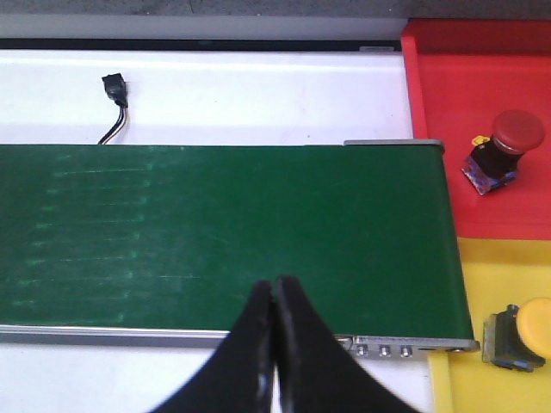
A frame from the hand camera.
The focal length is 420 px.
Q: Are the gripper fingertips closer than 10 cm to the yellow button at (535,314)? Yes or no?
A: no
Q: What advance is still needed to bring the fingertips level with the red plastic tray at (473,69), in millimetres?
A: Roughly 382 mm.
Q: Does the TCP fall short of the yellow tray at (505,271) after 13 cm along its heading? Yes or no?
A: yes
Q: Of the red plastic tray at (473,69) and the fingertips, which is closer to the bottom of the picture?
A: The fingertips are closer to the bottom edge than the red plastic tray at (473,69).
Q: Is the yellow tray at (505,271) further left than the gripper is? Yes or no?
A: no
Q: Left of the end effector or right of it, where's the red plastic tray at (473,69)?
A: Easy: right.
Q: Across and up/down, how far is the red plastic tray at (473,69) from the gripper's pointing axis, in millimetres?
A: The gripper should go 211 mm to the right and 38 mm up.
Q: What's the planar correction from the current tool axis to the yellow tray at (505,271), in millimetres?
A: The sideways and vertical offset from the gripper's axis to the yellow tray at (505,271) is 190 mm to the right and 113 mm down.
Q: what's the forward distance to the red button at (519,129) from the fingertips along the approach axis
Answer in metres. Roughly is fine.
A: Approximately 0.23 m.
